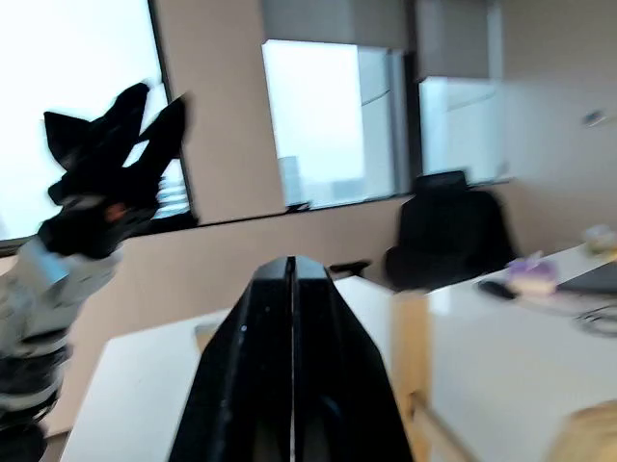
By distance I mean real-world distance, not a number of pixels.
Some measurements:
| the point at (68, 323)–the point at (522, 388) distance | 598 mm |
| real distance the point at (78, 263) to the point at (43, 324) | 71 mm |
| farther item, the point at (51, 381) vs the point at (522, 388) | the point at (522, 388) |
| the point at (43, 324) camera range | 248 mm |
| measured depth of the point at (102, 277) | 251 mm |
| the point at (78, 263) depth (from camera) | 232 mm |
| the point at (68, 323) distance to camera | 264 mm |
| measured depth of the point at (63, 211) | 222 mm |
